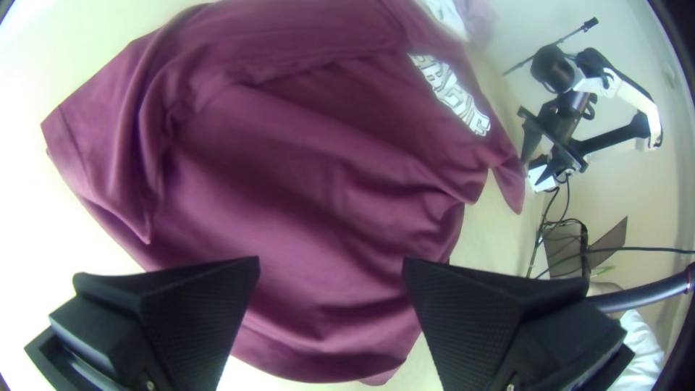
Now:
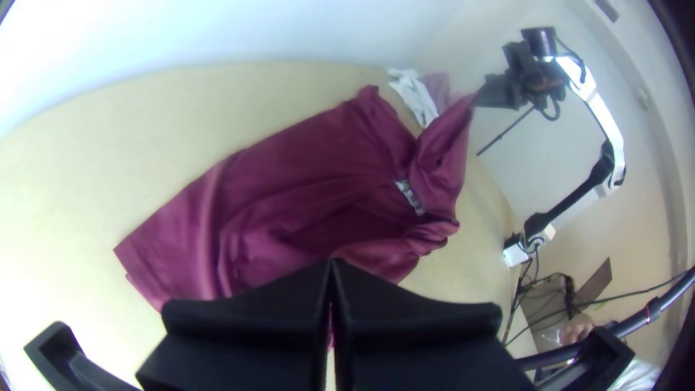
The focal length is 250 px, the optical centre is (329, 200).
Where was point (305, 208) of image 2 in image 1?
[283, 53]
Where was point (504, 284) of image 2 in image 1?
[529, 210]
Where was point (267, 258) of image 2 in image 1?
[220, 109]
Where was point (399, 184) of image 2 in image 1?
[413, 58]
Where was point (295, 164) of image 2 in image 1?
[276, 13]
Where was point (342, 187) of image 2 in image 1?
[337, 41]
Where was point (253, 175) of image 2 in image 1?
[219, 21]
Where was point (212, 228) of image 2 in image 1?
[146, 67]
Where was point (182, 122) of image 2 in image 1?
out of view
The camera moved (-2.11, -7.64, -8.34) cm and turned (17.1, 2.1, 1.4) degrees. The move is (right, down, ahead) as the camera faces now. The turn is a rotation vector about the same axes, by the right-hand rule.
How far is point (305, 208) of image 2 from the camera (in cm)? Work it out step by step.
In image 1: (283, 53)
Lens distortion: too large to triangulate
Estimated depth: about 30.3 cm
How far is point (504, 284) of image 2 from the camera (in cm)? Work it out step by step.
In image 1: (529, 210)
Lens distortion: too large to triangulate
Estimated depth: about 46.5 cm
